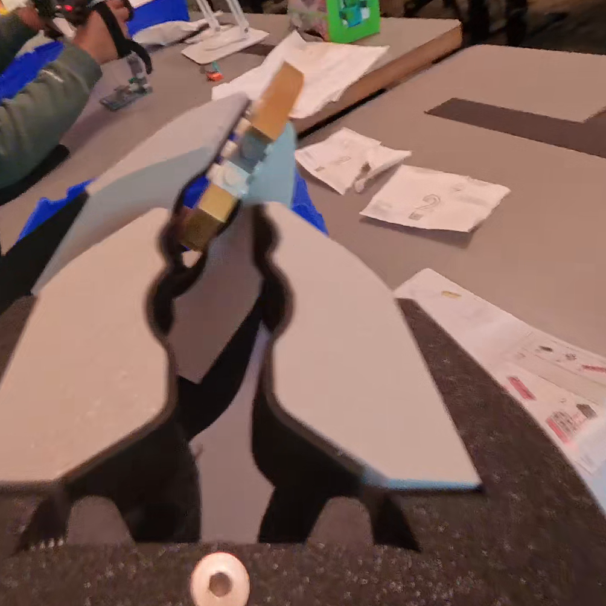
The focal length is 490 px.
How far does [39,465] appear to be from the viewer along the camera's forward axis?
0.062 m

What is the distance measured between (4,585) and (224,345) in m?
0.115

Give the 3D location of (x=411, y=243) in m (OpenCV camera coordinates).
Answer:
(0.096, -0.060, 0.471)

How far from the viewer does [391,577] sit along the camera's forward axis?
56 mm

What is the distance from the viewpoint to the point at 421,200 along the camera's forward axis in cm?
50.5

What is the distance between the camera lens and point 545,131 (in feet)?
1.805

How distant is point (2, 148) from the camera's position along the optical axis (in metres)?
0.665

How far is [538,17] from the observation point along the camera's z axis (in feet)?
8.054

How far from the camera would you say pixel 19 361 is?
0.243ft

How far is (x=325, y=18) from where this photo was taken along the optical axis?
78.1 cm

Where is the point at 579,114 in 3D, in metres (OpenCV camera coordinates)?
(0.289, -0.208, 0.558)

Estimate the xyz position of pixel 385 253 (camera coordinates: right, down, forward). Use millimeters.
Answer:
(72, -50, 468)

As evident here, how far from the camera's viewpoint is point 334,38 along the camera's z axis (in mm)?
793
